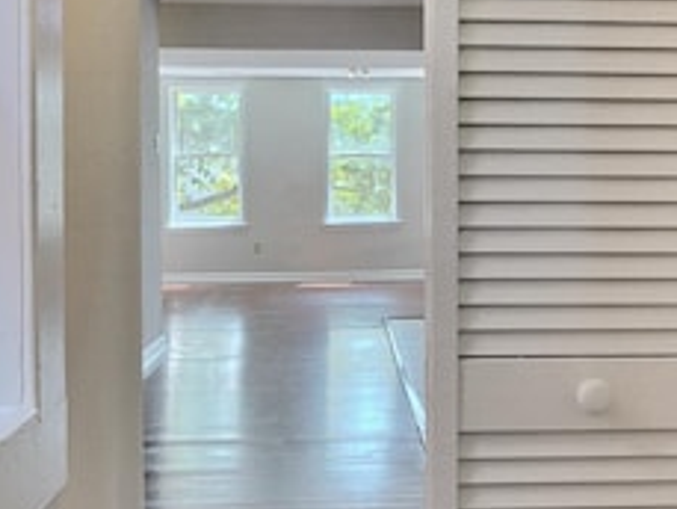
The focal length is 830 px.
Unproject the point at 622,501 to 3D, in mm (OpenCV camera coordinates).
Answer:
(395, 338, 1132)

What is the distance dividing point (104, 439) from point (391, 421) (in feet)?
7.89

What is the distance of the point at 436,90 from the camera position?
1.12 meters

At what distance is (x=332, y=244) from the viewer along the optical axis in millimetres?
9577

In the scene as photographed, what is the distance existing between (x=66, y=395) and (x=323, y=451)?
226cm

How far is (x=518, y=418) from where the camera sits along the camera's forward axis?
1130 mm

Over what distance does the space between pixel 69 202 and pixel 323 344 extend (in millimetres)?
4519

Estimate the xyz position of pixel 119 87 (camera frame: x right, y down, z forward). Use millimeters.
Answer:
(-448, -352, 1773)

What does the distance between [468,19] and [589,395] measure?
0.53 metres

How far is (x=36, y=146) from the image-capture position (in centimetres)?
123

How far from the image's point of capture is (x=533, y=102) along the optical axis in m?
1.10

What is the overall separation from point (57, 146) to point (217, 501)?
6.58 ft

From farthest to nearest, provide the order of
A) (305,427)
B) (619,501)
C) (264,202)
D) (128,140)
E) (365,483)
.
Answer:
(264,202) → (305,427) → (365,483) → (128,140) → (619,501)

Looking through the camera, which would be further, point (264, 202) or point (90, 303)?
point (264, 202)

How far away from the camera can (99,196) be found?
1.62m

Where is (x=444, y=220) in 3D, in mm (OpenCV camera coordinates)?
(148, -47, 1110)

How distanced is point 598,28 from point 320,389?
3.72m

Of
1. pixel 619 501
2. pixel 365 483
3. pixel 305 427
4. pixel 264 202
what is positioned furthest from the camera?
pixel 264 202

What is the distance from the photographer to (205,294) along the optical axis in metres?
8.70

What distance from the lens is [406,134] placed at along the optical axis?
925 centimetres

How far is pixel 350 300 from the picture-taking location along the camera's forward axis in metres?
8.07

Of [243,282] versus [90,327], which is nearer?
[90,327]

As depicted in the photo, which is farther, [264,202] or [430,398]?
[264,202]
